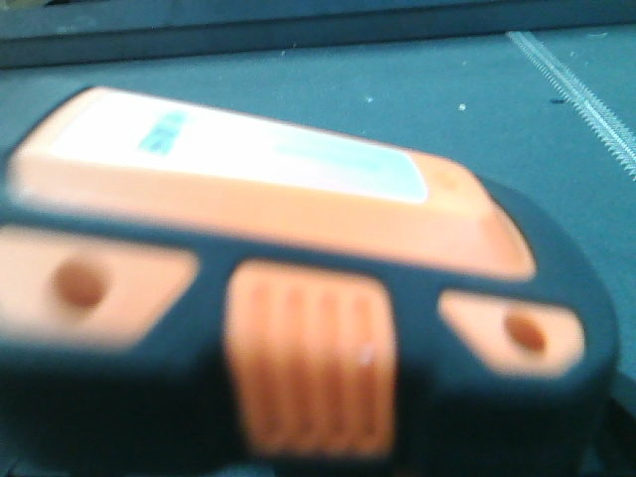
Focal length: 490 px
Can you tell how much farther the camera is from the point at 465,134 than from the point at 152,106? (Unit: cm) The depth gap between the point at 152,106 and the farther point at 465,134 is 36cm.
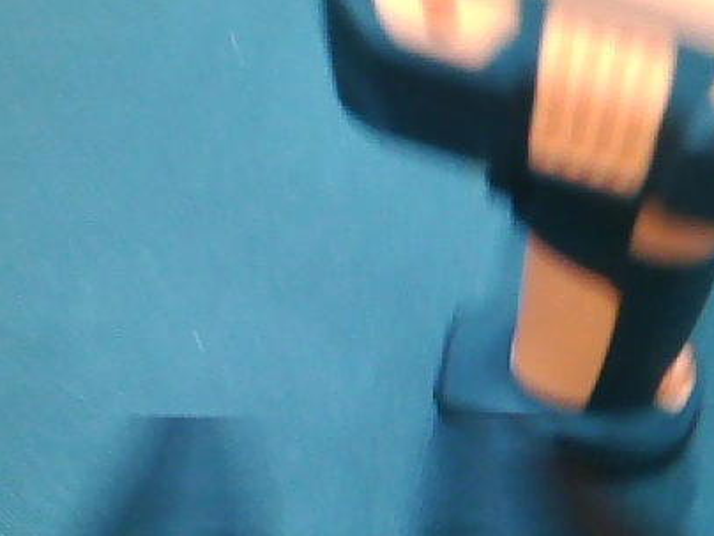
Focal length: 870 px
Can you tell how much farther the camera is from the point at 214,407 than from the point at 651,377? (Unit: cm) The depth gap between the point at 651,377 and the farther point at 214,407 is 6cm.
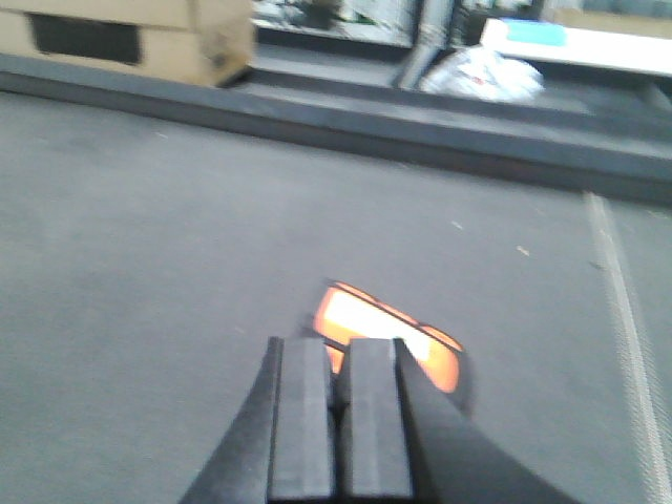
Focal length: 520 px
Can you tell how much farther the camera is from the point at 295,266 than from the point at 117,432? (Unit: cm) The depth gap between the point at 117,432 and the farther point at 295,266 is 20cm.
